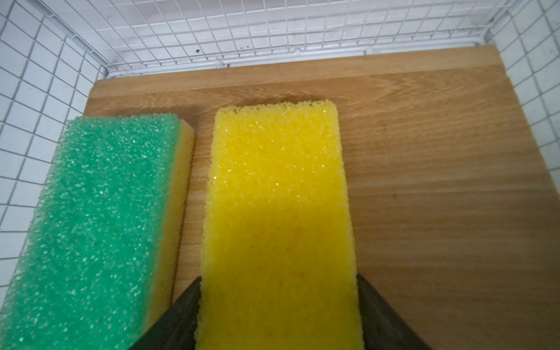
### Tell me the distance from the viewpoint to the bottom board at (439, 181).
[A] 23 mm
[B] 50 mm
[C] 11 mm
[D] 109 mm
[D]

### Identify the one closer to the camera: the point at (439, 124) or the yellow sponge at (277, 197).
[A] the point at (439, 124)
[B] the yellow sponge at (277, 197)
[B]

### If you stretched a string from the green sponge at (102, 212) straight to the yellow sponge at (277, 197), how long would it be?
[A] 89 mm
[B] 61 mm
[A]

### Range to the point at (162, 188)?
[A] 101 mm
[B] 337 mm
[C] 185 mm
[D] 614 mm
[A]

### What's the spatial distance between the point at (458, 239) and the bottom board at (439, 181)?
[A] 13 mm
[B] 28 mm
[B]

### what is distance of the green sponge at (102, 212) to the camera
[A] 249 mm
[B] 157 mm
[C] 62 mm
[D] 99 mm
[D]

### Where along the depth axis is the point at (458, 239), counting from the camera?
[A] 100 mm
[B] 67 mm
[A]

